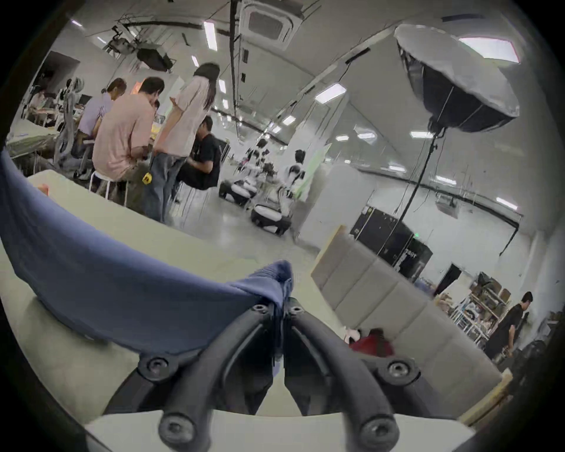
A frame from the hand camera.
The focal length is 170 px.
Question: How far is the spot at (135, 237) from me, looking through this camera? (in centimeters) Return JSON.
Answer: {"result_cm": 47.4}

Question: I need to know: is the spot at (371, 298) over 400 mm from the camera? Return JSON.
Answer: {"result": true}

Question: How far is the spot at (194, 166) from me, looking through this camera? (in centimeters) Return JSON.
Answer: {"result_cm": 147.4}

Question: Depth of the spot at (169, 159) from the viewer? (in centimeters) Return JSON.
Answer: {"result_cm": 109.5}

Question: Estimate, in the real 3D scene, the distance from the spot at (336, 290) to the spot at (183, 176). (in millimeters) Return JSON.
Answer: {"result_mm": 1696}

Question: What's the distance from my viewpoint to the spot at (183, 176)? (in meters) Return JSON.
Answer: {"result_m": 1.489}

